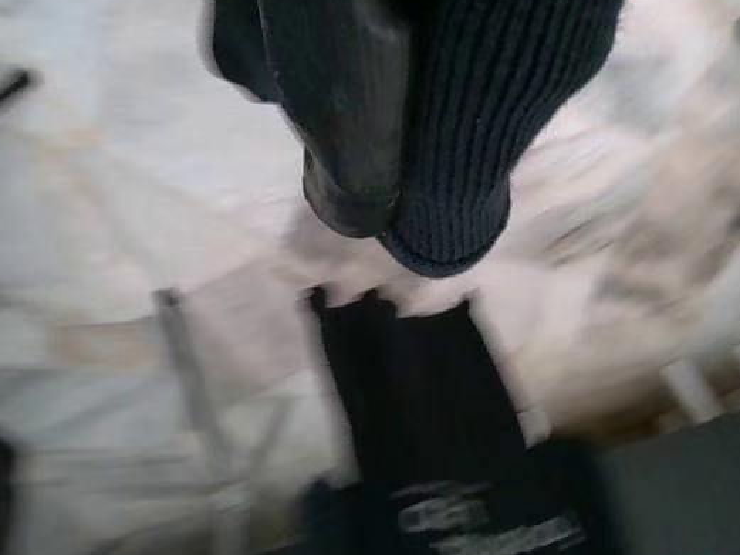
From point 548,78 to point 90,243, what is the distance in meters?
0.980

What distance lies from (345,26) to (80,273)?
3.311ft

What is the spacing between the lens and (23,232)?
0.898 metres

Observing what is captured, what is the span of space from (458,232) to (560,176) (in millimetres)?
957

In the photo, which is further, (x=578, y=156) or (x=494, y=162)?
(x=578, y=156)

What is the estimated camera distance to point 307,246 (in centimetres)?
99.4

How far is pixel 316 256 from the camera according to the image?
101.1 centimetres

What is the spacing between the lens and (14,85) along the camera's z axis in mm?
739

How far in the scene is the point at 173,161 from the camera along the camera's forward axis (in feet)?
2.827

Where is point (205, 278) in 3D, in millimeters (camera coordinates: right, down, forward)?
(-291, 2, 1013)

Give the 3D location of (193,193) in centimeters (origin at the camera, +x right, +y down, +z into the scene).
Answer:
(-27.8, -13.3, 89.9)

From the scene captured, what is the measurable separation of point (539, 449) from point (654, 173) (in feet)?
1.786

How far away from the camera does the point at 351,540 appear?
58.3 centimetres

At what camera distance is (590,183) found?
0.992m

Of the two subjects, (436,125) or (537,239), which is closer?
(436,125)

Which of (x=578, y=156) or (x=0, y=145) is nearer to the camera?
(x=0, y=145)

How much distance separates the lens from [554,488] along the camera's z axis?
788 mm

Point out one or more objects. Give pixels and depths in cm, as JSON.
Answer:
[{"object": "dark knit cloth", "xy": [500, 97], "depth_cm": 7.2}]
